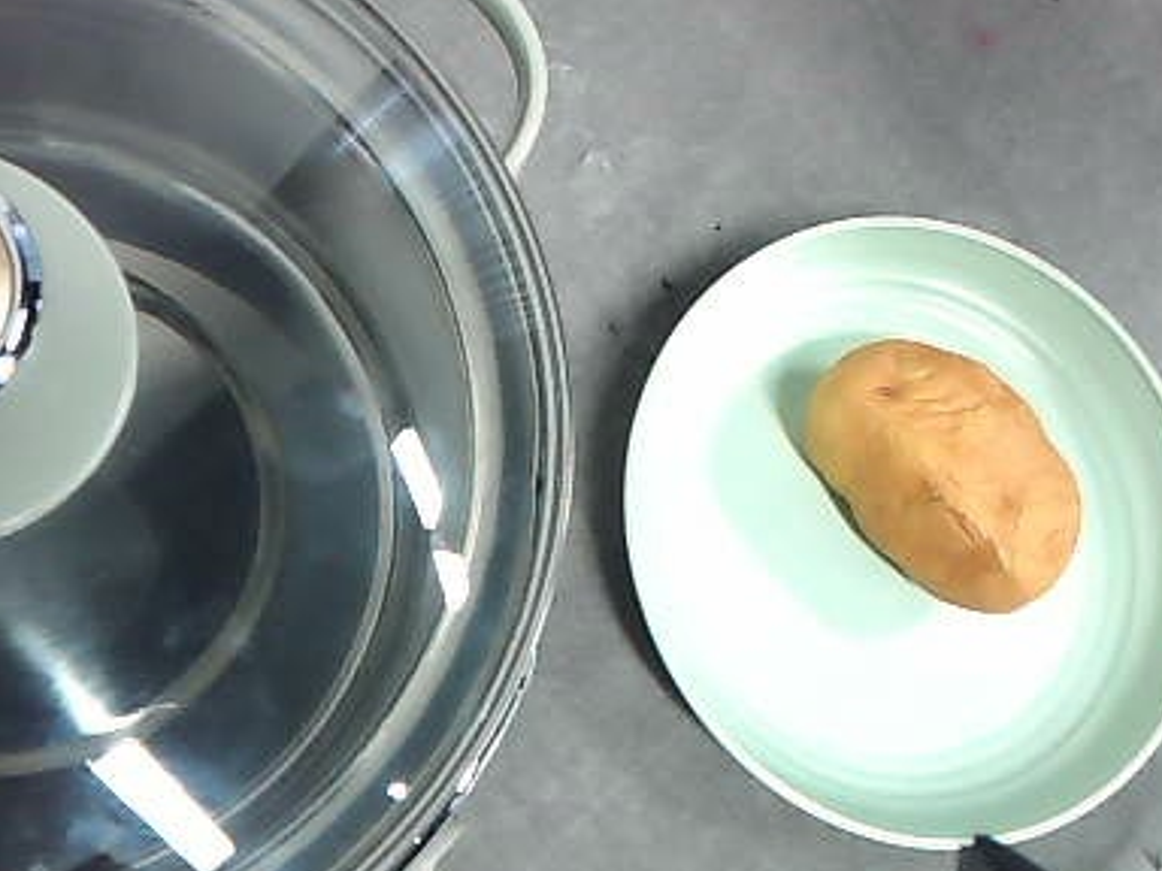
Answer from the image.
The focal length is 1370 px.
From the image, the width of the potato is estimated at 6.4 cm.
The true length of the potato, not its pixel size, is 9.5 cm.
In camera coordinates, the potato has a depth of 41.9 cm.
